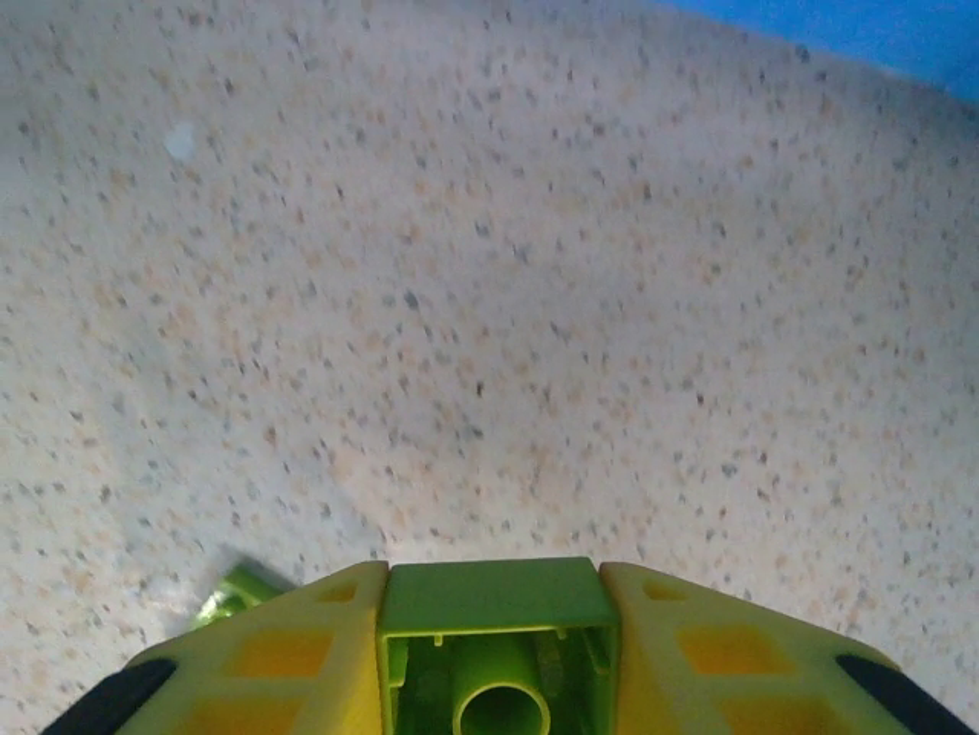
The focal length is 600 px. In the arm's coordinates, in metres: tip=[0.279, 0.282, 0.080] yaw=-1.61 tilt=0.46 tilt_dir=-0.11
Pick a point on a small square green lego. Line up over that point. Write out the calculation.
Small square green lego: at (491, 646)
Where the gripper would land: (500, 596)
Error right in the picture ≈ -0.002 m
Error up in the picture ≈ -0.003 m
Picture right, in the arm's axes = (cos(yaw), sin(yaw)) = (cos(-1.61), sin(-1.61)) = (-0.039, -0.999)
Picture up, in the arm's axes = (-sin(yaw), cos(yaw)) = (0.999, -0.039)
Move = error right × picture right + error up × picture up = -0.002 × (-0.039, -0.999) + (-0.003) × (0.999, -0.039) = (-0.003, 0.002) m
Target = tip + move = (0.279, 0.282) + (-0.003, 0.002) = (0.276, 0.284) m
Distance to move = √((-0.003)² + 0.002²) = 0.004 m
Lined up to begin with (within 0.02 m)? 0.004 < 0.02, so yes
